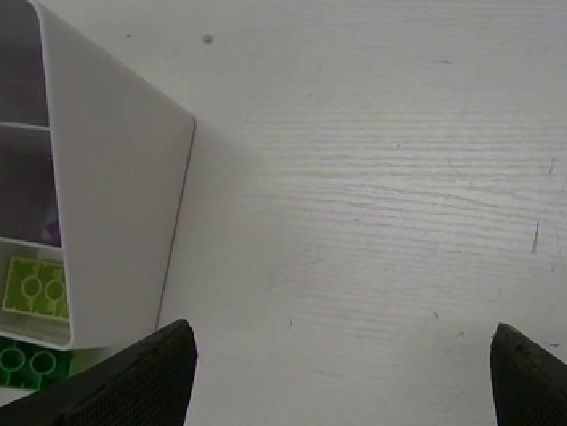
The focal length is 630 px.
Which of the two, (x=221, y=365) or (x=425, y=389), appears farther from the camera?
(x=221, y=365)

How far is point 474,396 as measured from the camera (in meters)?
0.31

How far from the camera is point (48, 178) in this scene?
0.42 m

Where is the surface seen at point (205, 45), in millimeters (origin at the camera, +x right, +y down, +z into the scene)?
(-46, -101, 402)

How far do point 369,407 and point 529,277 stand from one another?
0.359ft

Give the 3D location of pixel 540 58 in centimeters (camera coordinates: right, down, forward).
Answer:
(13.7, -8.3, 32.8)

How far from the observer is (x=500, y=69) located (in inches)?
13.18

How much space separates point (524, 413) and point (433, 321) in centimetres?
21.8

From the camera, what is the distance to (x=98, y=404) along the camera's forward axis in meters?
0.10

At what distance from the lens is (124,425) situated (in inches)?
4.29

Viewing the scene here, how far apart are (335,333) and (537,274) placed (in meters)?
0.11

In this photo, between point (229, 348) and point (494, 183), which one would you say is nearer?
point (494, 183)

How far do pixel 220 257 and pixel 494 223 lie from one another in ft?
0.52

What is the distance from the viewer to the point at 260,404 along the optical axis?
34.9cm

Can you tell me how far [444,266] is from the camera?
0.33 metres

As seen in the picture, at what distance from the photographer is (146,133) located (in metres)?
0.35

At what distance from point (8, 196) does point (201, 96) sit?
0.13 metres

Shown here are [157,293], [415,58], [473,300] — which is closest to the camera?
[473,300]

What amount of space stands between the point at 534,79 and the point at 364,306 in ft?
0.50

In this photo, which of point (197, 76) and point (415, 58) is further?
point (197, 76)

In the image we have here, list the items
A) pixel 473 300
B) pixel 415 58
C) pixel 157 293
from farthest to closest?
pixel 157 293 → pixel 415 58 → pixel 473 300

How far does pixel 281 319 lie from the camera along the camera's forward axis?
0.35 m

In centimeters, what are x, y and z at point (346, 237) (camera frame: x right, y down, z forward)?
(3.6, 1.4, 34.9)
